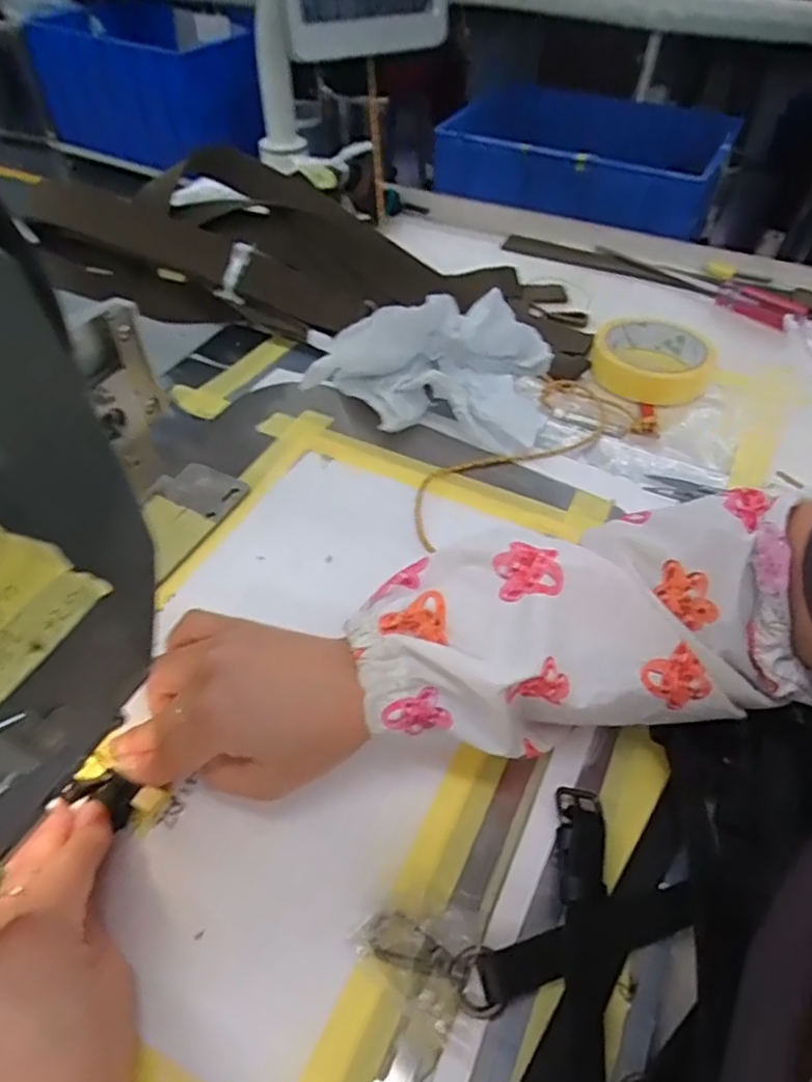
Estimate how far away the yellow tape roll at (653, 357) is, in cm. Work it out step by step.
Edges: (591, 363), (715, 363)
Physical span: about 10.4 cm
Span in the image = 715 - 591 = 124 px
Focal length: about 660 px
Depth = focal length * physical span / span in the image = 660 * 10.4 / 124 = 55.4 cm
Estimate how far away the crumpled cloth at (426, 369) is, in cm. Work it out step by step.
Edges: (305, 372), (545, 418)
Physical span: about 17.3 cm
Span in the image = sqrt((545 - 305)^2 + (418 - 372)^2) = 244 px
Depth = focal length * physical span / span in the image = 660 * 17.3 / 244 = 46.8 cm
